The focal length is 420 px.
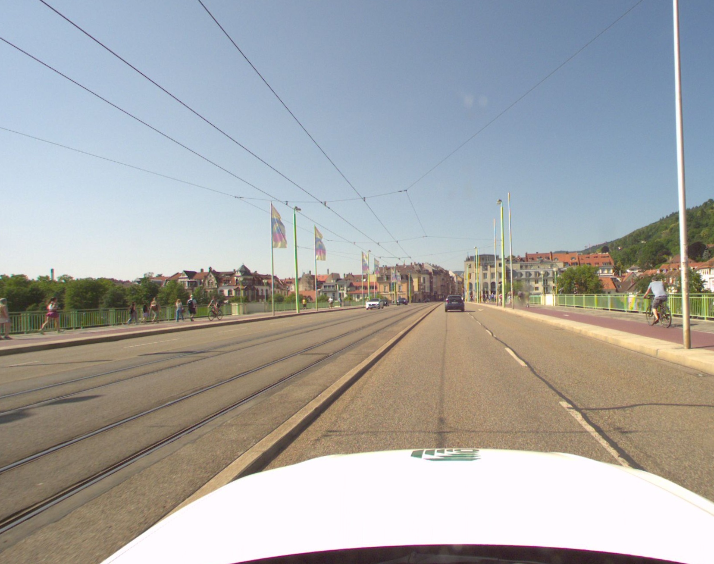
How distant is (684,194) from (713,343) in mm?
3525

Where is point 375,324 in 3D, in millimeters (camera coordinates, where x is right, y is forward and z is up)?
(1059, 20475, -2057)

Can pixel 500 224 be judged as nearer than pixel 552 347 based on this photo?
No

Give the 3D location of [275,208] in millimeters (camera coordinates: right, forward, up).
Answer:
(-6714, 39195, 6371)

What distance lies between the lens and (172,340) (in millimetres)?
18401

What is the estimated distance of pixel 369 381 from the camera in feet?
23.9

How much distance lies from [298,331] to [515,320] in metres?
11.5

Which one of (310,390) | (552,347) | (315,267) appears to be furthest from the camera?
(315,267)

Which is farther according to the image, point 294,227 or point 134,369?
point 294,227

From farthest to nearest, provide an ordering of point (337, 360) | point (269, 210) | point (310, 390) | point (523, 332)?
point (269, 210)
point (523, 332)
point (337, 360)
point (310, 390)

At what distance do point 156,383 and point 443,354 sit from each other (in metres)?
5.95

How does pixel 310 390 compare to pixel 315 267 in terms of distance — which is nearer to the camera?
pixel 310 390

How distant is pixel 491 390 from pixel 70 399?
20.5ft

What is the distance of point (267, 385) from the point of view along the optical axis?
7.25 metres

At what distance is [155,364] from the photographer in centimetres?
1060

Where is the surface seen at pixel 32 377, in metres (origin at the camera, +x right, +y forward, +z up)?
(-6.03, 9.38, -1.83)

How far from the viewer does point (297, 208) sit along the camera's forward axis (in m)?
45.1

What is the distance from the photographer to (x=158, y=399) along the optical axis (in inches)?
260

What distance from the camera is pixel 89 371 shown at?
32.6 ft

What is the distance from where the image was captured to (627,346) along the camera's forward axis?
10.1m

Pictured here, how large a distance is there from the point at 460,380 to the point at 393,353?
360cm

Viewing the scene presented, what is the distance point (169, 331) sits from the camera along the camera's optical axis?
80.0ft

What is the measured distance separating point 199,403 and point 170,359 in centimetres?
550
